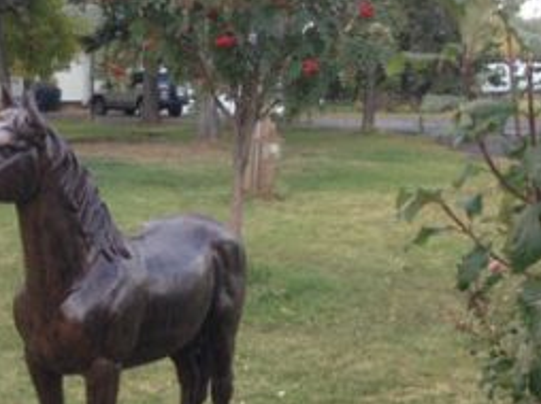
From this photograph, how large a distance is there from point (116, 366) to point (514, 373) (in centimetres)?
232

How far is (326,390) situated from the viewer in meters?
6.95

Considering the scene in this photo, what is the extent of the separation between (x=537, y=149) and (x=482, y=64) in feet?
0.98

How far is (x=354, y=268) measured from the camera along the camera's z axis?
36.4 feet

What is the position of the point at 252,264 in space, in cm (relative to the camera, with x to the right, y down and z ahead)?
(-18, 62, 1078)

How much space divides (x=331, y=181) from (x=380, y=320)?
420 inches

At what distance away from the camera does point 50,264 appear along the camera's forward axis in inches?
164

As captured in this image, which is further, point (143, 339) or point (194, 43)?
point (194, 43)

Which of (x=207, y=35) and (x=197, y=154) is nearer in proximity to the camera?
(x=207, y=35)

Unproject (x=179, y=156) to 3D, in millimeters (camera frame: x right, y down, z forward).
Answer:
(-1954, -984, 23766)

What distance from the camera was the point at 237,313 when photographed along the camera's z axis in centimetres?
535

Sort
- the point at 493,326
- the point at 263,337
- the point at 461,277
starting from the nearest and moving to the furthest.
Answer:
the point at 461,277, the point at 493,326, the point at 263,337

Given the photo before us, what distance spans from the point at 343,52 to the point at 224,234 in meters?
3.92

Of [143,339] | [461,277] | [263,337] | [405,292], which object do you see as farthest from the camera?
[405,292]

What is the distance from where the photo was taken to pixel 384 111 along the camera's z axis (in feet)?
156

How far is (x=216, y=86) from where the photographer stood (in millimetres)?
9466

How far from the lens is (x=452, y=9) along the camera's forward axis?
2207 mm

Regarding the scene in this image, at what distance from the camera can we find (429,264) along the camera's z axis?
11.5 metres

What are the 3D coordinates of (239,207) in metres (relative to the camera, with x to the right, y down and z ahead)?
(-0.28, 0.05, 9.87)

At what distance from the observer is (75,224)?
13.8 feet

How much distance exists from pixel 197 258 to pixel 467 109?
109 inches

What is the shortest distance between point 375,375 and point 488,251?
495 cm
